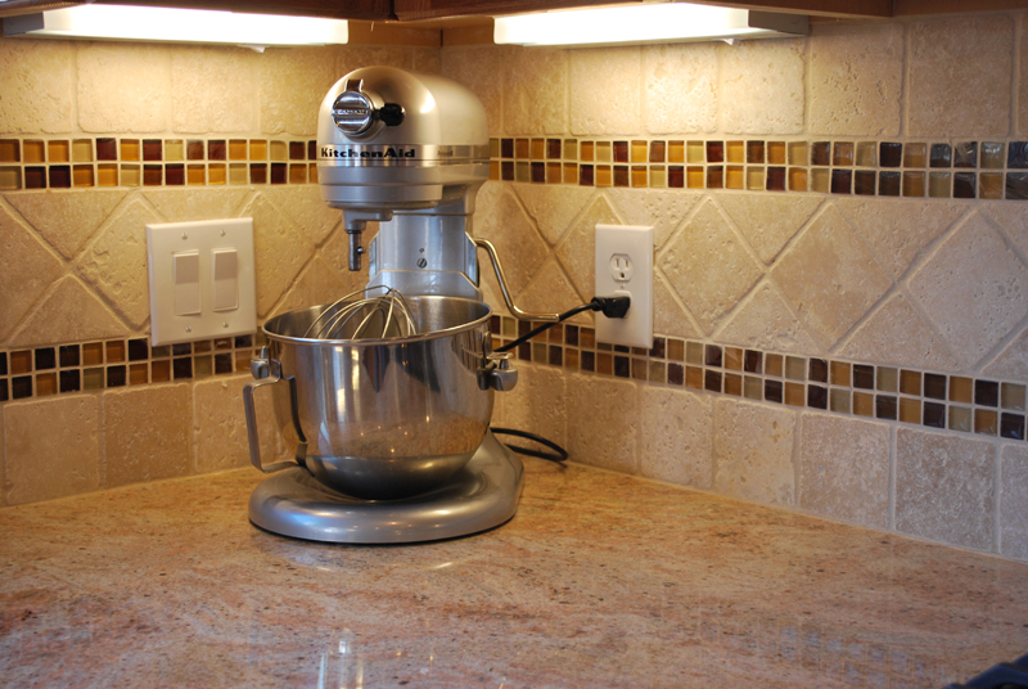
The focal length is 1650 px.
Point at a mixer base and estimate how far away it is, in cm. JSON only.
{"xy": [393, 517], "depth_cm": 142.1}
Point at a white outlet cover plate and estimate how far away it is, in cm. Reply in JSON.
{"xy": [206, 251], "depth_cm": 161.1}
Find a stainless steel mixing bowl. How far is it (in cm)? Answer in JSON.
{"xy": [383, 397], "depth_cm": 139.3}
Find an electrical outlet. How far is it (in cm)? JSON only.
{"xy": [625, 282], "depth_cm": 159.4}
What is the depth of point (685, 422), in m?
1.57
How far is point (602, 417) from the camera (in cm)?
163.9
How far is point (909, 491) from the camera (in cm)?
142.4
